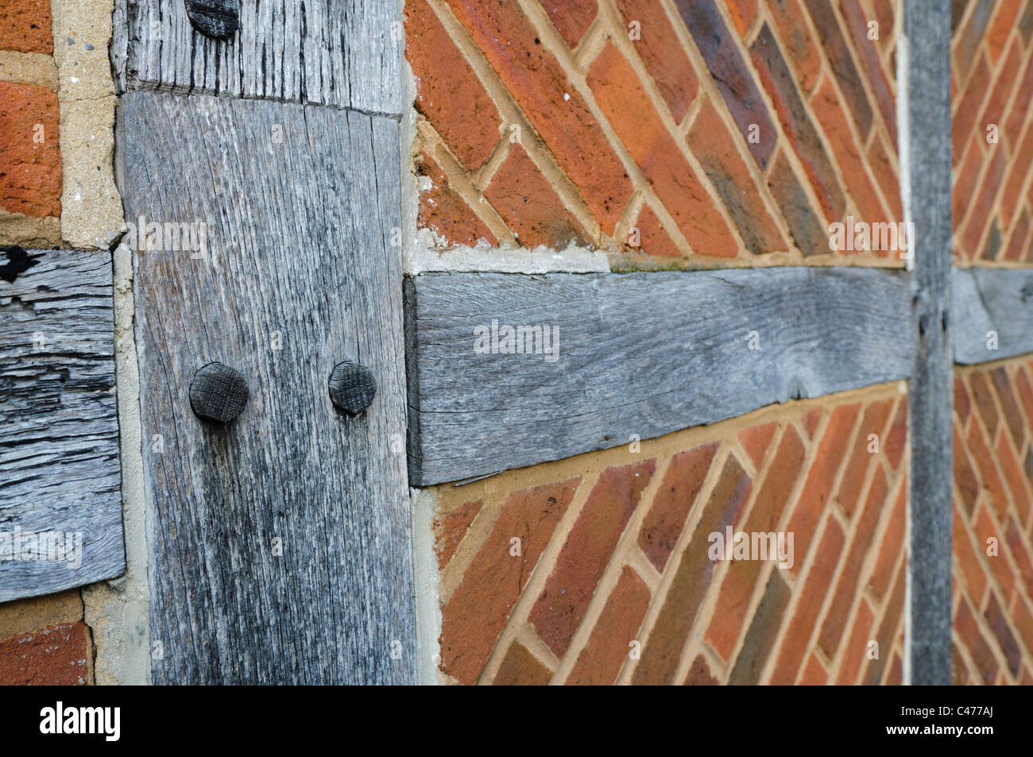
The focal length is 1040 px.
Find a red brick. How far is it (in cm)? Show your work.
Position in the image: (691, 578)
Opposite edges: (648, 681), (737, 461)
Span in pixels = √((737 - 648)² + (681 - 461)²) = 237 px
Actual span ≈ 18.7 cm
Depth = focal length × actual span / span in pixels = 1040 × 18.7 / 237 = 82.1 cm
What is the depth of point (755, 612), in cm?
88.8
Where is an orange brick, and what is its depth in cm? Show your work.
Position in the image: (758, 523)
Opposite edges: (717, 652), (795, 433)
Span in pixels = √((795 - 717)² + (652 - 433)²) = 232 px
Actual span ≈ 19.8 cm
Depth = focal length × actual span / span in pixels = 1040 × 19.8 / 232 = 88.8 cm
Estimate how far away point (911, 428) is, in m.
1.098
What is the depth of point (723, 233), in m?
0.831
